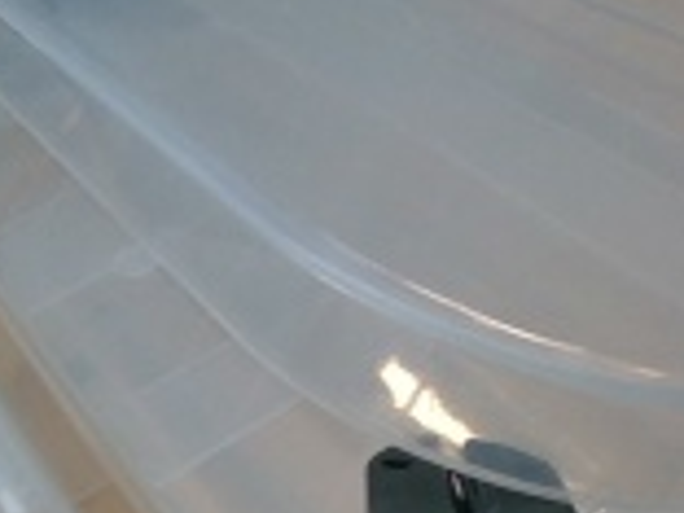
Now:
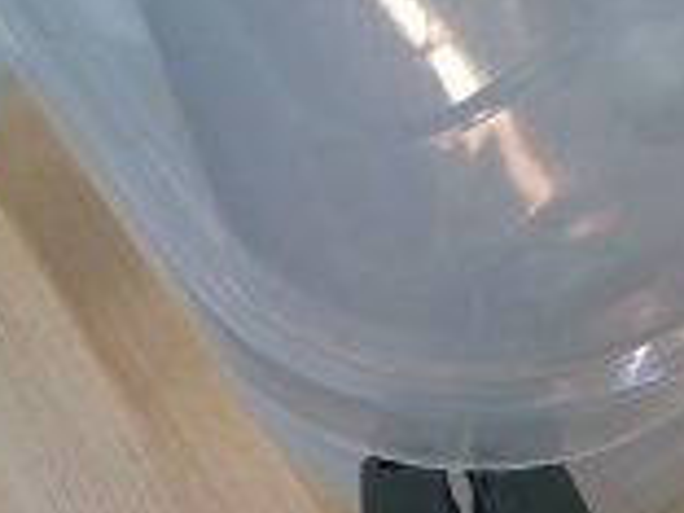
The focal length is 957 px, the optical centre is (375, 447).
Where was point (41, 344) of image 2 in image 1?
out of view
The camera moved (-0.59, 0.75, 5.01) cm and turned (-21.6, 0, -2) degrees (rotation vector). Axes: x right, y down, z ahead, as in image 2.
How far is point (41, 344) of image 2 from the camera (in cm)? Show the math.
Match in image 1: out of view, so can't triangulate
Depth by eye ~ 24.3 cm
